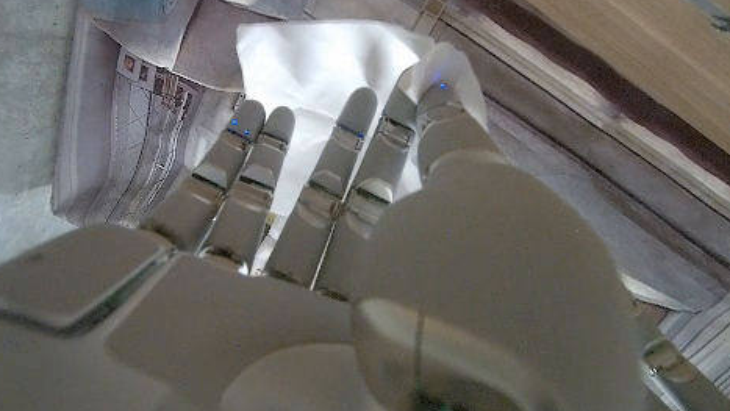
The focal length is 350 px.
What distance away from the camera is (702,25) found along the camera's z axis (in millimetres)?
301

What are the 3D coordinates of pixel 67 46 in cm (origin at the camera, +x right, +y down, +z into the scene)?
(-64.5, -32.0, 67.0)

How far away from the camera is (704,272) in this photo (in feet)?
1.962

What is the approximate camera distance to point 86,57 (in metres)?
0.625

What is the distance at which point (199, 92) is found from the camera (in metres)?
0.644

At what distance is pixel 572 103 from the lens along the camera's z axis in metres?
0.542

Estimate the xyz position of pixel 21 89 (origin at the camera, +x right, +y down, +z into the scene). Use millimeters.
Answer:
(-711, -221, 628)

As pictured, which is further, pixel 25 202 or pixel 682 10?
pixel 25 202

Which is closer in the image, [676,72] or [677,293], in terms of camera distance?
[676,72]

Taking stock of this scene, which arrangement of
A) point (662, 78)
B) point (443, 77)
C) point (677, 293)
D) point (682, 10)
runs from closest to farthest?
point (443, 77)
point (682, 10)
point (662, 78)
point (677, 293)

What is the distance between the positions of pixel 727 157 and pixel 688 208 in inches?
3.06

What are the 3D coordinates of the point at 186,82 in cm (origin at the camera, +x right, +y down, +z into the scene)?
(-35.3, -22.6, 64.0)

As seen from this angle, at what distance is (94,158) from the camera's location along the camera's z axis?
73.8cm

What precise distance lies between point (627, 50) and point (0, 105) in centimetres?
104.3

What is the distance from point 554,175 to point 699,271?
260mm

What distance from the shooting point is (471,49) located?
531 mm

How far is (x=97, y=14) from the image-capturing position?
0.590m

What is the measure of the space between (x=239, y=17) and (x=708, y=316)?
881 mm

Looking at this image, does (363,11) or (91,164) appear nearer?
(363,11)

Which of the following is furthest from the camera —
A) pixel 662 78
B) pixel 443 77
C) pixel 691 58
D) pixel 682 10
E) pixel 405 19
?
pixel 405 19

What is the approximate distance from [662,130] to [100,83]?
3.179 feet

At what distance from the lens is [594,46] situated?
49.6 cm

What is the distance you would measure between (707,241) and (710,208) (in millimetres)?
47
